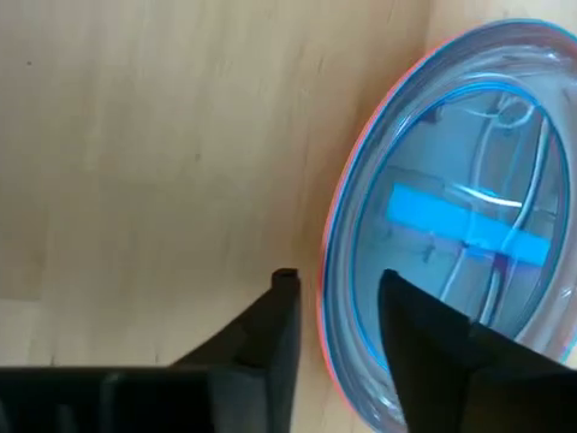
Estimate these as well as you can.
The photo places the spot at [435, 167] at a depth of 131 millimeters.
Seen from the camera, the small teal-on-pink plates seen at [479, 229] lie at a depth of 147 millimeters.
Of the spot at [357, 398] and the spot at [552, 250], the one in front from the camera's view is the spot at [357, 398].
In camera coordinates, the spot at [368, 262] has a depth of 126 millimeters.
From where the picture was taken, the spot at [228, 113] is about 101 millimeters away.
